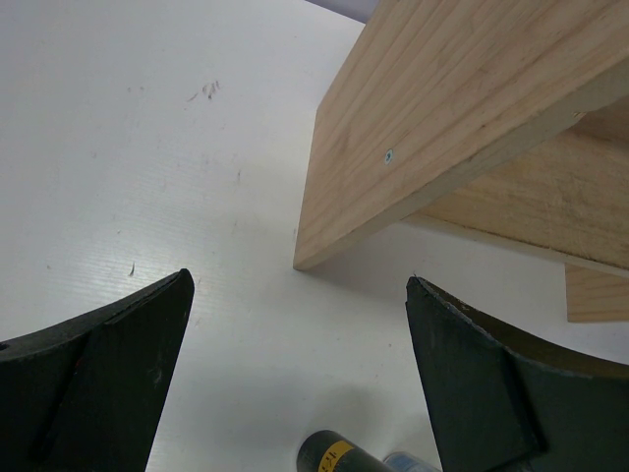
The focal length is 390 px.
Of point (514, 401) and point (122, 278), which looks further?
point (122, 278)

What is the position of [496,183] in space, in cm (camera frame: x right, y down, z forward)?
(11.7, -3.5, 24.3)

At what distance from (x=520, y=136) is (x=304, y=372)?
1.047ft

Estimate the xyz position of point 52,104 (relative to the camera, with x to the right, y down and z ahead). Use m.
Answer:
(-0.258, -0.132, 0.376)

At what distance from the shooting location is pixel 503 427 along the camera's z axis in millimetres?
75

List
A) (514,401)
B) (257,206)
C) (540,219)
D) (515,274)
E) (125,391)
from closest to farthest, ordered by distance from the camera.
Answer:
(514,401)
(125,391)
(540,219)
(257,206)
(515,274)

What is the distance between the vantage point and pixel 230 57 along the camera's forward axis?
1.465ft

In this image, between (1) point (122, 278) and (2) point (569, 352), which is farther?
(1) point (122, 278)

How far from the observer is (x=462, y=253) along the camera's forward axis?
483 millimetres

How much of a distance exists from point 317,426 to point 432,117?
1.046 ft

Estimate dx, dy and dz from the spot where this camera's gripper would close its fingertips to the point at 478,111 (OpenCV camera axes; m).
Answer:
(0.073, -0.069, 0.006)

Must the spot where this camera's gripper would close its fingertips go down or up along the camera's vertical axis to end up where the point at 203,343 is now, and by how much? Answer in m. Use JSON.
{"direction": "down", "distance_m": 0.083}

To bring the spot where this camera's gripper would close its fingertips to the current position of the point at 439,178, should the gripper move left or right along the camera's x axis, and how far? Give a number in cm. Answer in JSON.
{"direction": "right", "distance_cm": 6.4}

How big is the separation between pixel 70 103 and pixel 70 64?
0.146 feet

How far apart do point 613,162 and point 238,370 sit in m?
0.360

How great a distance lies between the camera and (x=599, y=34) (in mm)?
108

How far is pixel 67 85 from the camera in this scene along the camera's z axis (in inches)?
15.13

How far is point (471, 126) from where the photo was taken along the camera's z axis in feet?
0.515

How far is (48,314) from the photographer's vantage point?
1.102 ft

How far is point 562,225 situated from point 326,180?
0.623ft

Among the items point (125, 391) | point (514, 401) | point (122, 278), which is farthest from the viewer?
point (122, 278)

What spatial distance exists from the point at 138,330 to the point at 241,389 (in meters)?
0.291

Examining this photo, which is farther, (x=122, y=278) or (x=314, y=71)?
(x=314, y=71)

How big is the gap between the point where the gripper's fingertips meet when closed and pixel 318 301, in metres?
0.268

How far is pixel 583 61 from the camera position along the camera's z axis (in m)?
0.111

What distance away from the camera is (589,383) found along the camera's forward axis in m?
0.052

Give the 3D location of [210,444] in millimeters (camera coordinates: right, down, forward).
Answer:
(-94, 190, 351)
